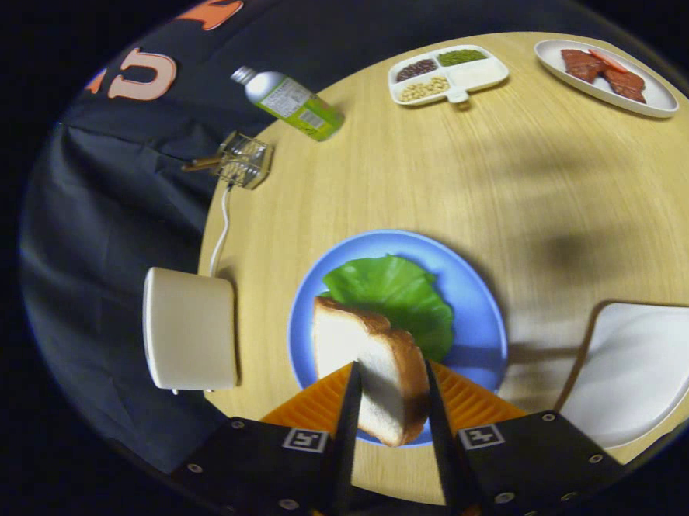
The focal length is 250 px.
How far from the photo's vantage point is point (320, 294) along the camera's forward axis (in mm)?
249

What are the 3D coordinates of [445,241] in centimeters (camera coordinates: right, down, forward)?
(8.4, -1.6, 20.0)

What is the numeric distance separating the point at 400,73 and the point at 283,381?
0.543m

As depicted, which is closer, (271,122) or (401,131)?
(401,131)

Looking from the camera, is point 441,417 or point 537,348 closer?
point 441,417

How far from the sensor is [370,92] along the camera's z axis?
0.334m

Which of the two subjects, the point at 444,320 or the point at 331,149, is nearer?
the point at 444,320

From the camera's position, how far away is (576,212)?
12.8cm

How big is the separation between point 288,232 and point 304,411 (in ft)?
0.995

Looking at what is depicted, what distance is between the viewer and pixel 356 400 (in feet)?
0.367

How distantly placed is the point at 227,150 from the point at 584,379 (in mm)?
647

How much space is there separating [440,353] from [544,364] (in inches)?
3.16

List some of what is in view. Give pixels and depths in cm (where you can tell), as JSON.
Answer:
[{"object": "leafy greens", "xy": [394, 293], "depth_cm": 19.3}, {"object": "round wooden table", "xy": [584, 192], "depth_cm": 12.4}, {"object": "blue plate", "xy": [474, 301], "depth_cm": 15.2}, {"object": "clear plastic holder", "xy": [245, 161]}, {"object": "cream toaster", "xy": [189, 330], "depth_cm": 33.5}]

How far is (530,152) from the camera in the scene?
15.9 cm

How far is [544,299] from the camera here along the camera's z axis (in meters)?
0.135

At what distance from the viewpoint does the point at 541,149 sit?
5.98 inches

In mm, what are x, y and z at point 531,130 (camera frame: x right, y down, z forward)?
(164, -140, 158)

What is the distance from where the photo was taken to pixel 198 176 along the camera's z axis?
0.938 meters
